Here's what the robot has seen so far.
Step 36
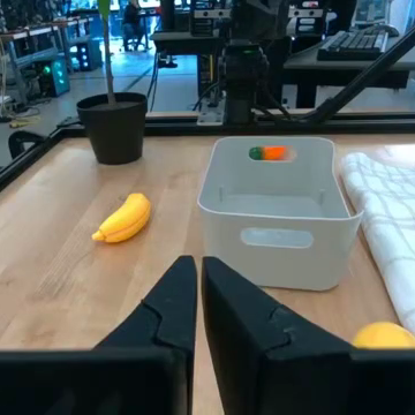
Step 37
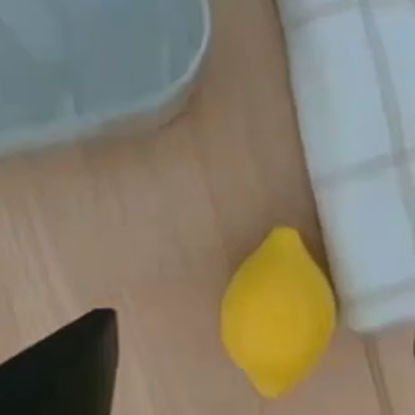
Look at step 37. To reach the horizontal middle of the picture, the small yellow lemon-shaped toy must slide left.
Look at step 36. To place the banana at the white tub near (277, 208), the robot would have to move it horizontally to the right in the image.
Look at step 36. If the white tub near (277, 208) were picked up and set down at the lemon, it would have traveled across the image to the right.
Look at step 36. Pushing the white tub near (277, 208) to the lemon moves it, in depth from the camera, closer
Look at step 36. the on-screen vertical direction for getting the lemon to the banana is up
